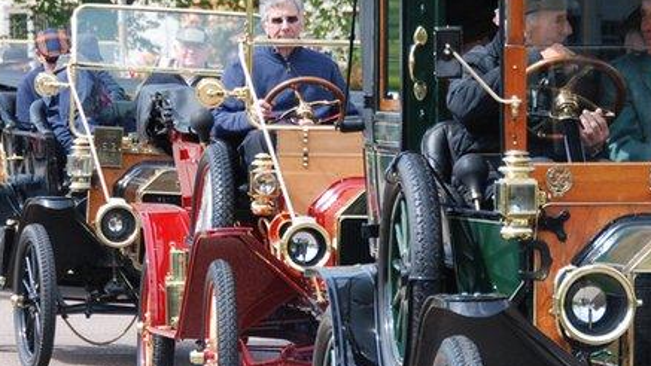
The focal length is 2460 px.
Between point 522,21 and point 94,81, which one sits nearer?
point 522,21

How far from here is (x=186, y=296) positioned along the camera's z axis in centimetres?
1124

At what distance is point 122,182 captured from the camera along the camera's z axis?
1434 cm

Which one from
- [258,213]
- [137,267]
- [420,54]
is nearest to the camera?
[420,54]

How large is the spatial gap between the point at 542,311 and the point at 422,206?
55cm

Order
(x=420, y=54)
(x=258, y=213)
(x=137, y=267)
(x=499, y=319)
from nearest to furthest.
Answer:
(x=499, y=319)
(x=420, y=54)
(x=258, y=213)
(x=137, y=267)

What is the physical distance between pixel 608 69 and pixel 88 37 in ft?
24.3

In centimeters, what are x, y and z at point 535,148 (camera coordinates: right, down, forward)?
(69, -12, 812)

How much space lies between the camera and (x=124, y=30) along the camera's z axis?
50.2 ft

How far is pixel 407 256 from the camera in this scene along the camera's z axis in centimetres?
829

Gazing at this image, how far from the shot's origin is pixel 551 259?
7.90 meters

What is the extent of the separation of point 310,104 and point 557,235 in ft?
14.3

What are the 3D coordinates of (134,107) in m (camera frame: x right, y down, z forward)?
(-1.18, -0.47, 15.34)

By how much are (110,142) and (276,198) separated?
117 inches

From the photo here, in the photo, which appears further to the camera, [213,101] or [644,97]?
[213,101]

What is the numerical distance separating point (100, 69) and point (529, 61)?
24.3ft

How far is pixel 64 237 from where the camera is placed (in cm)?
1403

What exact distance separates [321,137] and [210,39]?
3.72 m

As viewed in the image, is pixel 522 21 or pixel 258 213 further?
pixel 258 213

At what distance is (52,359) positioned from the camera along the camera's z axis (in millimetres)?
14898

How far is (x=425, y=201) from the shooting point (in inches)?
319

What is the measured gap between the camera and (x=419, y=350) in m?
7.74

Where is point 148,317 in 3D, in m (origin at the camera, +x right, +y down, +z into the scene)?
(-0.87, 0.66, 12.07)
